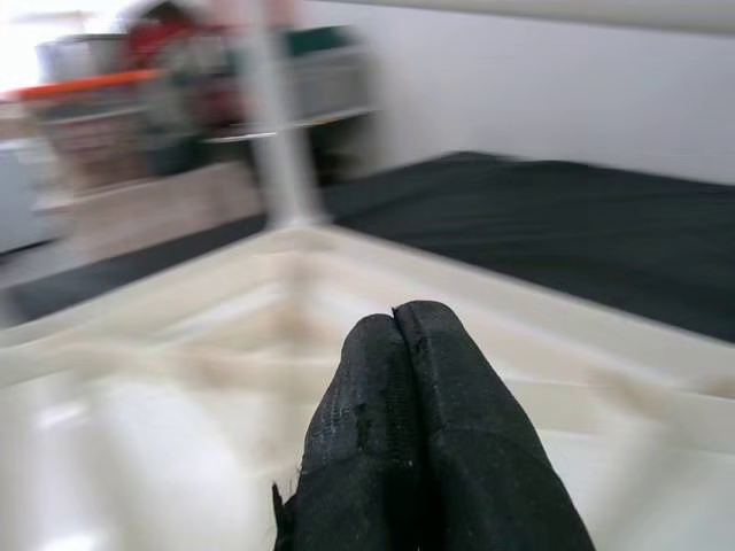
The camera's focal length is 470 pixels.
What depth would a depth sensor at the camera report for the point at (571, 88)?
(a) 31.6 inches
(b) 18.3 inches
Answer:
(a)
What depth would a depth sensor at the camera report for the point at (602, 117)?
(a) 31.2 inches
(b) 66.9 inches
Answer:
(a)
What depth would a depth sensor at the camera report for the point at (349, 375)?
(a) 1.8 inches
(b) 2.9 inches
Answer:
(b)
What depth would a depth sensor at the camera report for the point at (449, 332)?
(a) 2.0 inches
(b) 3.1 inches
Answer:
(b)
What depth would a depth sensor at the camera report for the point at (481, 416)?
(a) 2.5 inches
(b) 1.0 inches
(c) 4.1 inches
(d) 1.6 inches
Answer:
(a)
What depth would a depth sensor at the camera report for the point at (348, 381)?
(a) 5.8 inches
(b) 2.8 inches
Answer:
(b)
